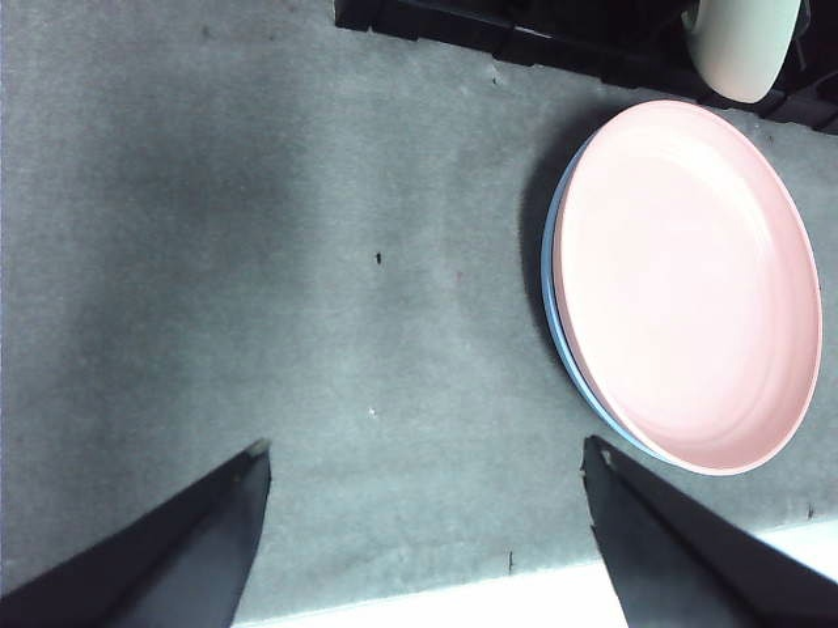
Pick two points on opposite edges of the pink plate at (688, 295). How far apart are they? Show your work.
Physical span ~ 20.0 cm
Edge pixels: (652, 102), (722, 473)
Span in pixels = sqrt((722 - 652)**2 + (473 - 102)**2) = 378 px
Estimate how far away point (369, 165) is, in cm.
28.6
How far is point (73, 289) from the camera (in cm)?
22.9
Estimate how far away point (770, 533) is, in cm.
36.1
